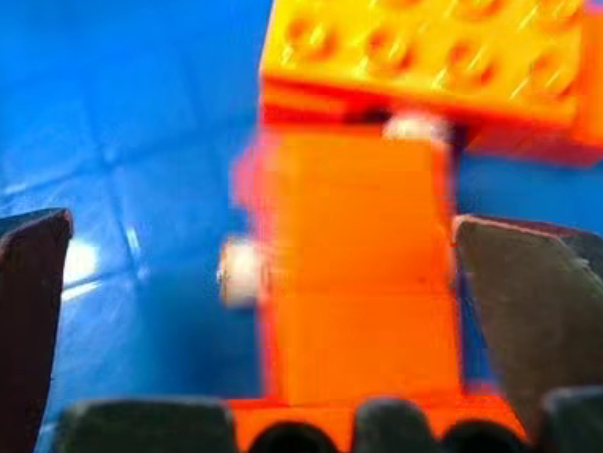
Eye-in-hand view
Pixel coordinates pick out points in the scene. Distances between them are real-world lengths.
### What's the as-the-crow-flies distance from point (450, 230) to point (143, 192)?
The segment joining point (450, 230) and point (143, 192) has a length of 6 cm.

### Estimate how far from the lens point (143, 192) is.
Point (143, 192) has a depth from the camera of 13 cm.

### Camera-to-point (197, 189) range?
From the viewpoint of this photo, point (197, 189) is 13 cm away.

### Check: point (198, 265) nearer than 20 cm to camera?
yes

